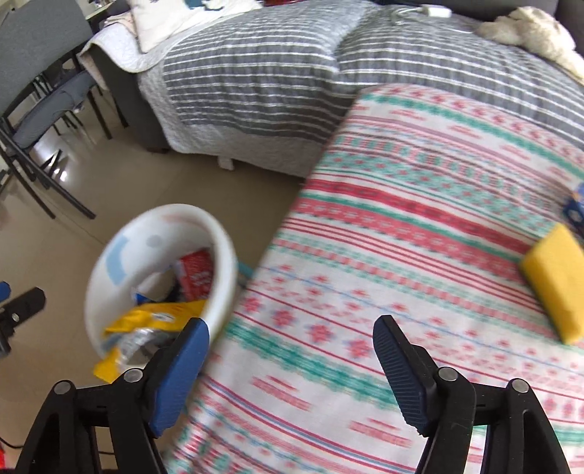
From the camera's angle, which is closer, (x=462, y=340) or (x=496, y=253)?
(x=462, y=340)

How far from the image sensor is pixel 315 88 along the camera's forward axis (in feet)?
1.241

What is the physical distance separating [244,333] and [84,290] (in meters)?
0.749

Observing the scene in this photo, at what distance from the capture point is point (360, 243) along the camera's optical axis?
0.195 metres

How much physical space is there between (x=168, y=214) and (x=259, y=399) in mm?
218

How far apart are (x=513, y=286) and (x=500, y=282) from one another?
13 millimetres

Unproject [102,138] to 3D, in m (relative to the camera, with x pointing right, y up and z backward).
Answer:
(-1.110, 0.613, -1.129)

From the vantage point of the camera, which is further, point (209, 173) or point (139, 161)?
point (139, 161)

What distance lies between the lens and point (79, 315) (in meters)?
0.567

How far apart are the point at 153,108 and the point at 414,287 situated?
744 mm

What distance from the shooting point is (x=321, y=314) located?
17.3 cm

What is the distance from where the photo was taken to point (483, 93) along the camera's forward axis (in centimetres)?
25.6

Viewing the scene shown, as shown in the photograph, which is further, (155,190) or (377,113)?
(155,190)

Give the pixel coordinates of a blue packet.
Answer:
(574, 211)

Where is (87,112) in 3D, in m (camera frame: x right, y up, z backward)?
(-1.674, 1.069, -1.426)

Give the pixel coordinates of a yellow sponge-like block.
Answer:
(554,280)

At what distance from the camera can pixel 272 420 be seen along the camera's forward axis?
5.48 inches

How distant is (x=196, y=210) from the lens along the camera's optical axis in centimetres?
25.4

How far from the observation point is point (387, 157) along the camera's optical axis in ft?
0.773
